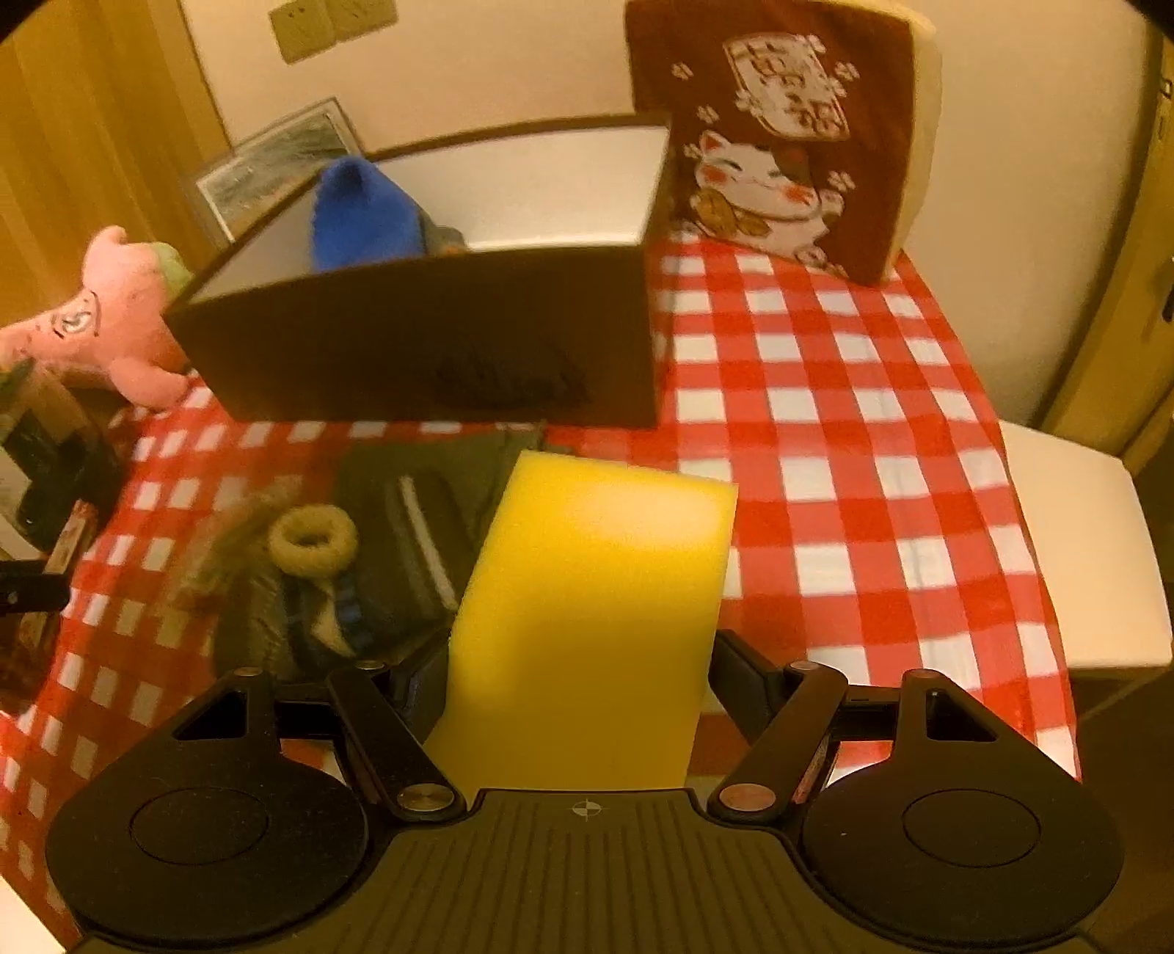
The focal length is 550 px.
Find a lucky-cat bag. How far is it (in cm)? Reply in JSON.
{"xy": [805, 111], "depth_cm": 28.7}
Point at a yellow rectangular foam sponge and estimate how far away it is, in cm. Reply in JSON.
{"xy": [580, 647], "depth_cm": 12.3}
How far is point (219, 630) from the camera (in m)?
0.23
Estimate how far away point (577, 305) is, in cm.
24.6
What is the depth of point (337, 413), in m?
0.35
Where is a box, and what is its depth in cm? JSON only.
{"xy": [548, 323], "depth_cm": 25.8}
